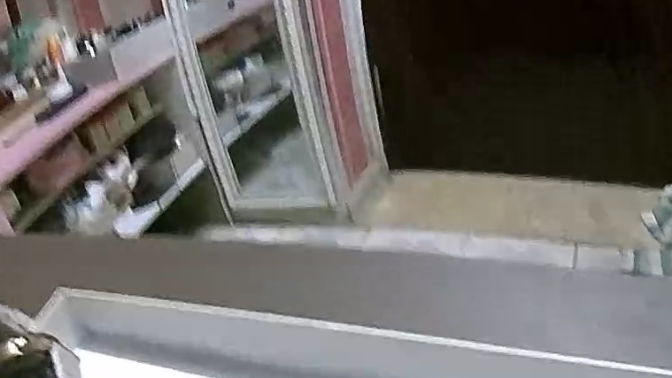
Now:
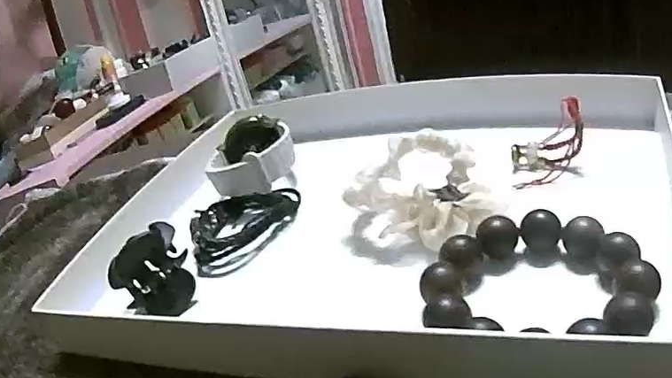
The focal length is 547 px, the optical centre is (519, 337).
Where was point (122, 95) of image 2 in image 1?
[65, 85]
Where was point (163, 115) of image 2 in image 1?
[109, 109]
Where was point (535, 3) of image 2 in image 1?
out of view
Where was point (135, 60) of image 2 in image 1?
[83, 43]
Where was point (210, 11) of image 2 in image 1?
out of view
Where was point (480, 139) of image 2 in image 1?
out of view
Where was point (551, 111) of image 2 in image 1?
out of view
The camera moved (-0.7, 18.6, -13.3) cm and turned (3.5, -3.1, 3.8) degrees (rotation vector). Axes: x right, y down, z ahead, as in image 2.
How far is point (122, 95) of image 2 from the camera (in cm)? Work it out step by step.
In image 1: (65, 85)
Lens distortion: too large to triangulate
Depth ≈ 114.7 cm
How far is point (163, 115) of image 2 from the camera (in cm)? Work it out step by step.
In image 1: (109, 109)
Lens distortion: too large to triangulate
Depth ≈ 126.2 cm
